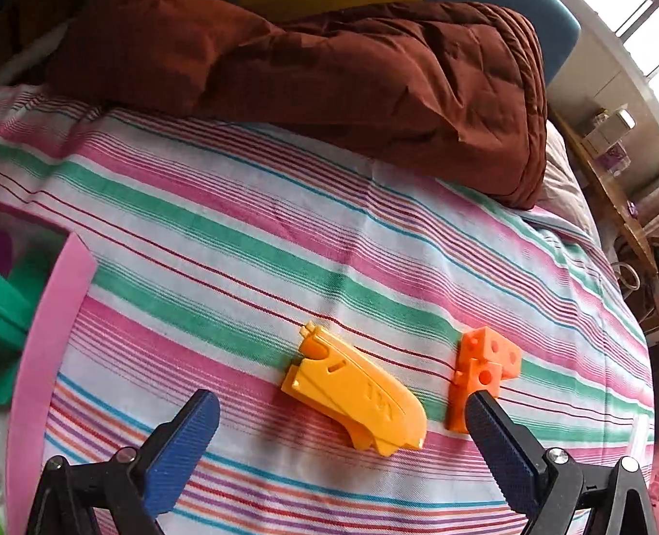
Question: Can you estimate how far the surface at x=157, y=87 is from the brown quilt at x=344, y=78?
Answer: 5 inches

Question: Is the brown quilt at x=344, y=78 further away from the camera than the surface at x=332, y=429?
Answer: yes

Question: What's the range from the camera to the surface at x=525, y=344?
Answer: 7 inches

